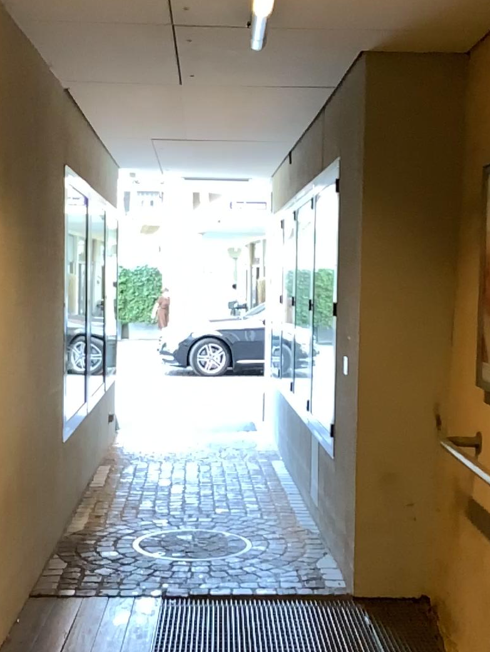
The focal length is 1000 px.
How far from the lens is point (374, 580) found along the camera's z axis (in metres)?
4.76

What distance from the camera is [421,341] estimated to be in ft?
15.4

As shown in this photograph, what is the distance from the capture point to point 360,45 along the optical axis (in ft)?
15.0

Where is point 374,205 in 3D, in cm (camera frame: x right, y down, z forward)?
(62, -58, 480)

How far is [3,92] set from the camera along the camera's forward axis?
3942mm

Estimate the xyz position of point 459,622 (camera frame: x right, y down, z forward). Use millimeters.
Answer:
(878, 1219, 4096)

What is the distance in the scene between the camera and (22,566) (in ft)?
14.8

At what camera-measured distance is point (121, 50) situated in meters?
4.69

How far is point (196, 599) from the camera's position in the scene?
15.1 feet

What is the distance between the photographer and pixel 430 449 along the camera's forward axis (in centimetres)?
473

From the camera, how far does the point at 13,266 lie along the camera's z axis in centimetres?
420

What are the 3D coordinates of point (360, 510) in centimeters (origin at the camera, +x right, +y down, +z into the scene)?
(55, 88, 475)

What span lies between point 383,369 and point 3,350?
1.79m
